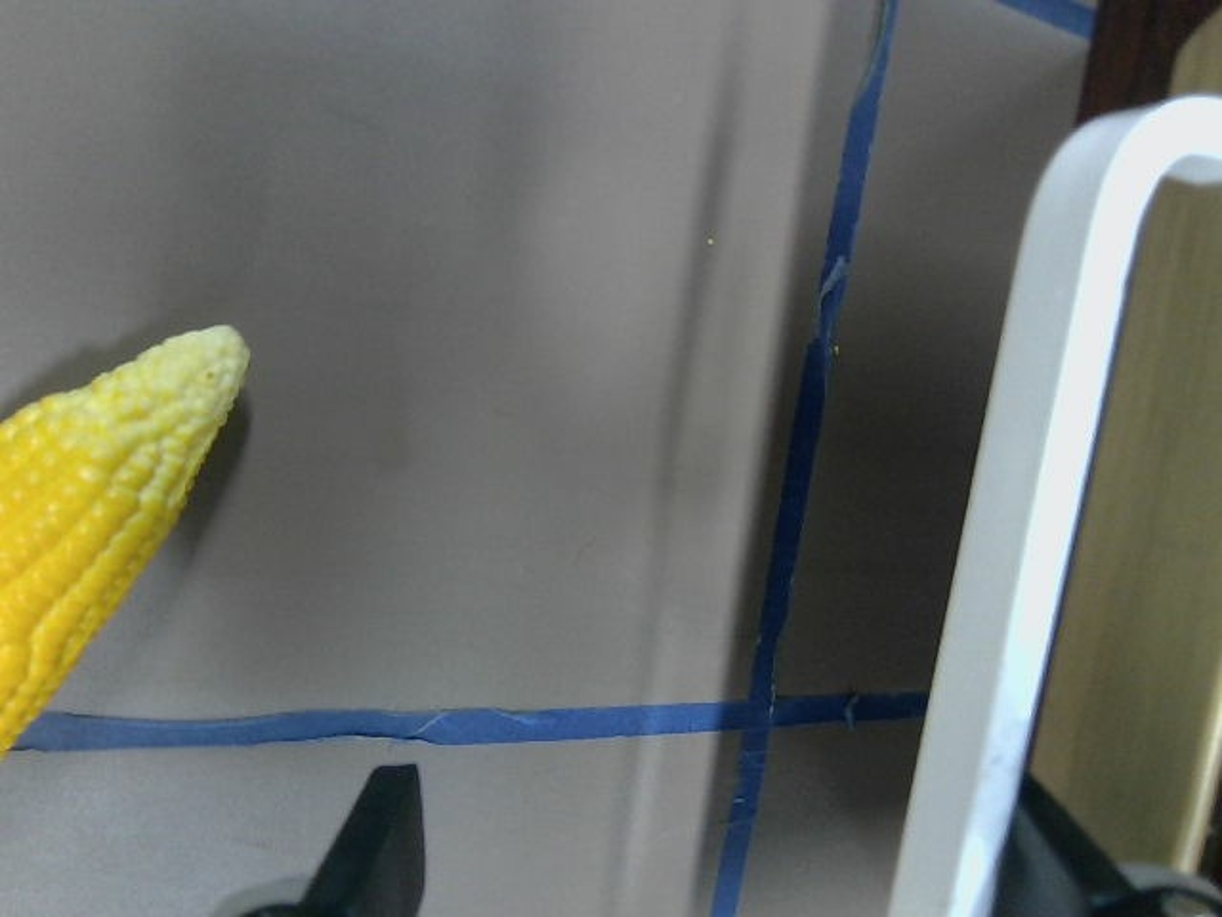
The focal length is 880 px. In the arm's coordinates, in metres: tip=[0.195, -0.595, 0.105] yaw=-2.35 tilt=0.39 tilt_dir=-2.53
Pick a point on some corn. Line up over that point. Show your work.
Corn: pixel (104, 457)
Where the gripper would land: (519, 599)
Error right in the image ≈ -0.098 m
Error up in the image ≈ 0.054 m
Image right, in the arm's axes = (cos(yaw), sin(yaw)) = (cos(-2.35), sin(-2.35)) = (-0.703, -0.711)
Image up, in the arm's axes = (-sin(yaw), cos(yaw)) = (0.711, -0.703)
Move = error right × image right + error up × image up = -0.098 × (-0.703, -0.711) + 0.054 × (0.711, -0.703) = (0.107, 0.032) m
Goal = tip + move = (0.195, -0.595) + (0.107, 0.032) = (0.302, -0.563) m
Length of the move = √(0.107² + 0.032²) = 0.112 m
Lined up to begin with (within 0.02 m)? 0.112 ≥ 0.02, so no
